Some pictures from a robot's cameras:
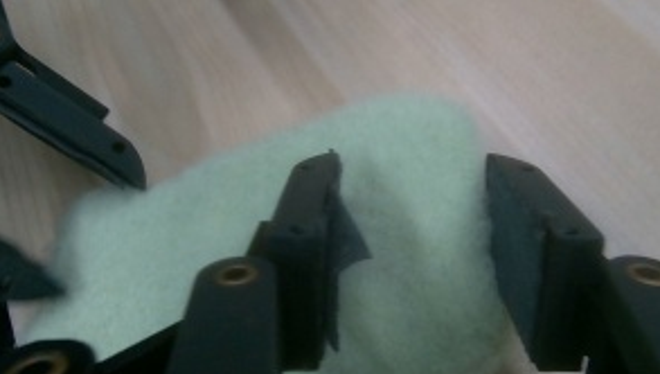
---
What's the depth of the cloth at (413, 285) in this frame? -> approximately 82mm
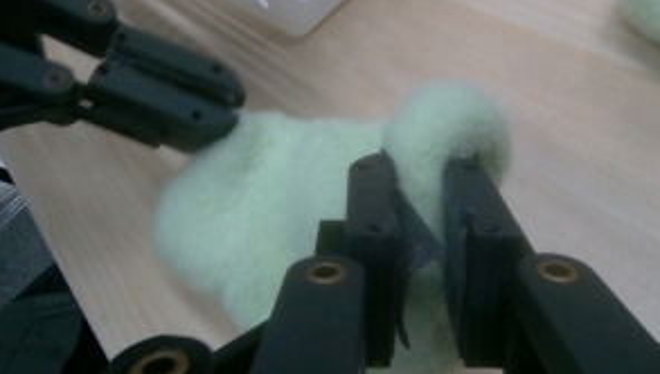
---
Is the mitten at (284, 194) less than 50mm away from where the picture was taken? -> no
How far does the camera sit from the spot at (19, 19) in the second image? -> approximately 154mm
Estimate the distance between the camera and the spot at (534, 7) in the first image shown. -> approximately 142mm
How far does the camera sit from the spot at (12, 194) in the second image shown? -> approximately 1288mm
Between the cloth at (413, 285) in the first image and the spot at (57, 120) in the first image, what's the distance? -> approximately 93mm
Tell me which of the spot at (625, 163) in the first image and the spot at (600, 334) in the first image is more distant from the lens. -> the spot at (625, 163) in the first image
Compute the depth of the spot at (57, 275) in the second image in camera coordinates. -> approximately 326mm
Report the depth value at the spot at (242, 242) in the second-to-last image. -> approximately 96mm
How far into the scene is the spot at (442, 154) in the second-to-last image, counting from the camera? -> approximately 92mm
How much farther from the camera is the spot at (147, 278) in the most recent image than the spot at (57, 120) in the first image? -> 68mm
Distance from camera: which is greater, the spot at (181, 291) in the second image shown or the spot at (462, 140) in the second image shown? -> the spot at (181, 291) in the second image shown
